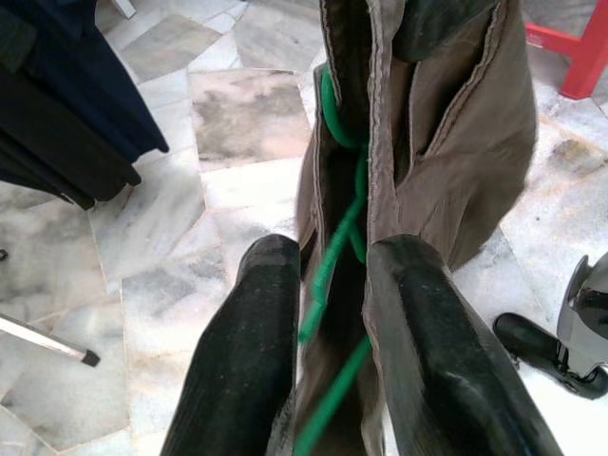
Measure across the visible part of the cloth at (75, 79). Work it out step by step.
True span ~ 12.6 cm
Opposite edges: (49, 92), (117, 59)
Span in the image = sqrt((117 - 49)**2 + (92 - 59)**2) = 76 px
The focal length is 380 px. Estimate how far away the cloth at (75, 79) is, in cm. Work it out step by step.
Depth = focal length * true span / span in the image = 380 * 12.6 / 76 = 63.0 cm
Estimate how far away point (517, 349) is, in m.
0.657
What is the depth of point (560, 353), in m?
0.609
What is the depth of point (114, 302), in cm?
87.5
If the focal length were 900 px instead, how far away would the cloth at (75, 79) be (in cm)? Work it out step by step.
Depth = focal length * true span / span in the image = 900 * 12.6 / 76 = 149.2 cm
